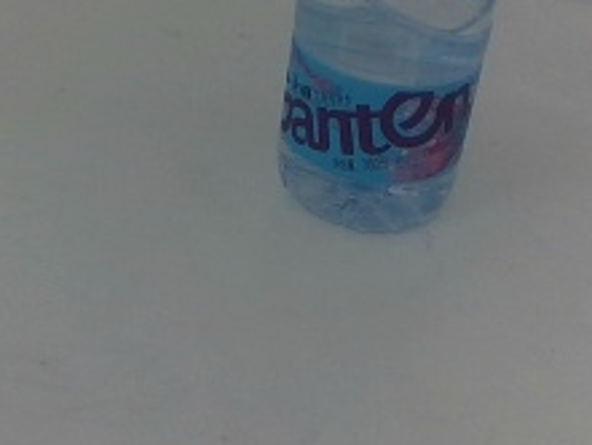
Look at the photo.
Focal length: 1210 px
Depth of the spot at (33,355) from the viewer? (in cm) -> Around 35.1 cm.
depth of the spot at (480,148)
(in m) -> 0.497 m, roughly.
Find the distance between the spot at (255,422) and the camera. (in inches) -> That's 13.5 in.
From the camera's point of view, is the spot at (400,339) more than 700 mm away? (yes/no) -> No.
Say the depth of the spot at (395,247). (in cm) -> The depth is 42.7 cm.
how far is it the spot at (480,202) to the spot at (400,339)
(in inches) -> Just about 3.8 in.
